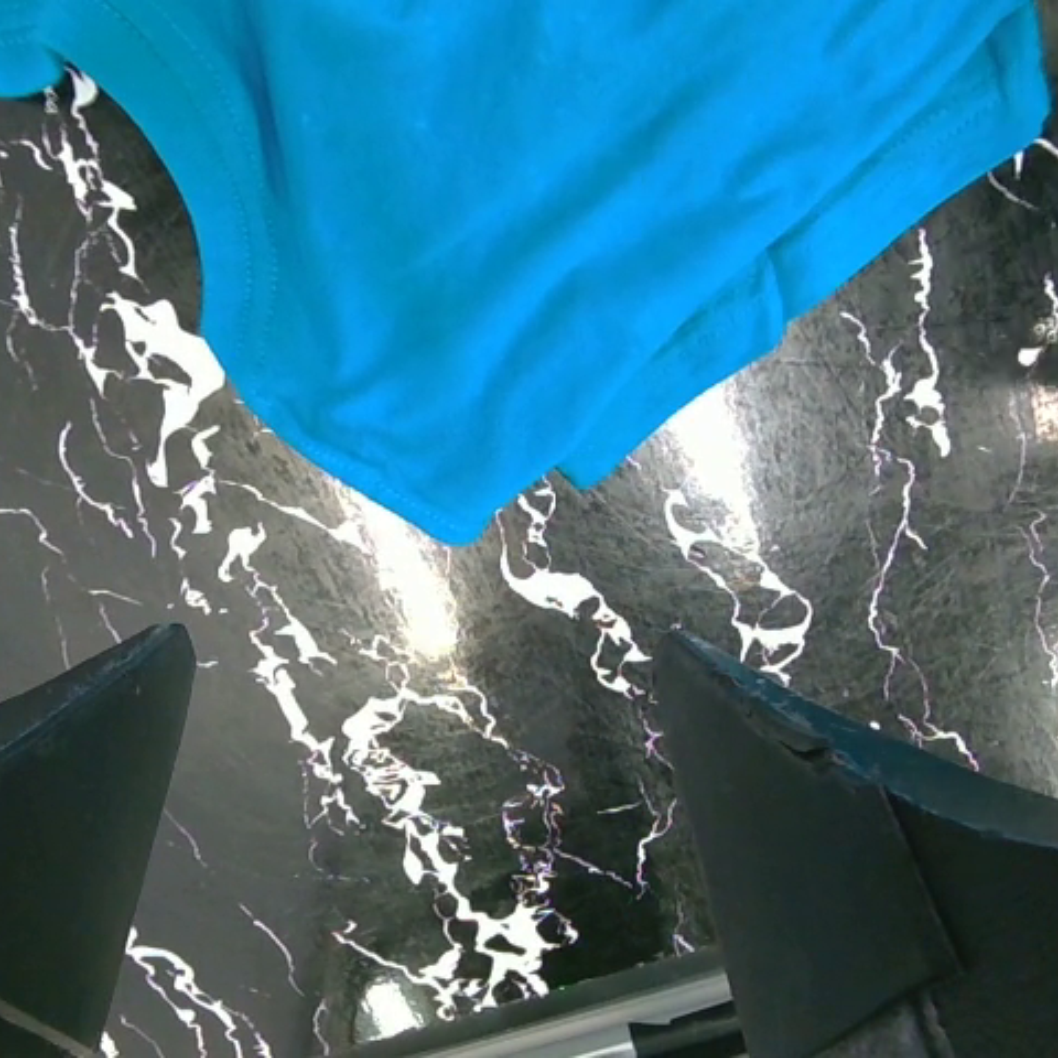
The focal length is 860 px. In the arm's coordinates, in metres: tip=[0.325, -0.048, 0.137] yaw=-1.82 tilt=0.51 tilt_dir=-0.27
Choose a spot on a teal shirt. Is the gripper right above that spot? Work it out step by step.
Teal shirt: at (501, 225)
Going straight down, the gripper lands at: (421, 475)
Gap right in the image ≈ 0.020 m
Gap up in the image ≈ 0.069 m
Image right, in the arm's axes = (cos(yaw), sin(yaw)) = (cos(-1.82), sin(-1.82)) = (-0.247, -0.969)
Image up, in the arm's axes = (-sin(yaw), cos(yaw)) = (0.969, -0.247)
Move = gap right * image right + gap up * image up = 0.020 * (-0.247, -0.969) + 0.069 * (0.969, -0.247) = (0.062, -0.036) m
New position = tip + move = (0.325, -0.048) + (0.062, -0.036) = (0.387, -0.084) m
Length of the move = sqrt(0.062^2 + (-0.036)^2) = 0.072 m
Lined up (within 0.02 m)? 0.072 >= 0.02, so no
